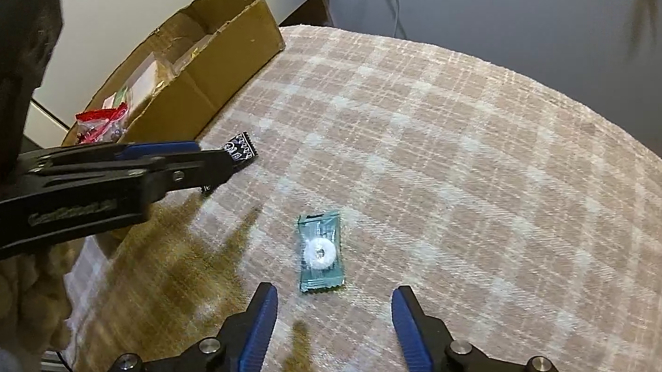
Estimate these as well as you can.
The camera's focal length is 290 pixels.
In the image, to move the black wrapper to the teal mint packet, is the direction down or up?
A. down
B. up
A. down

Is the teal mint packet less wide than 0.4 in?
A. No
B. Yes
A. No

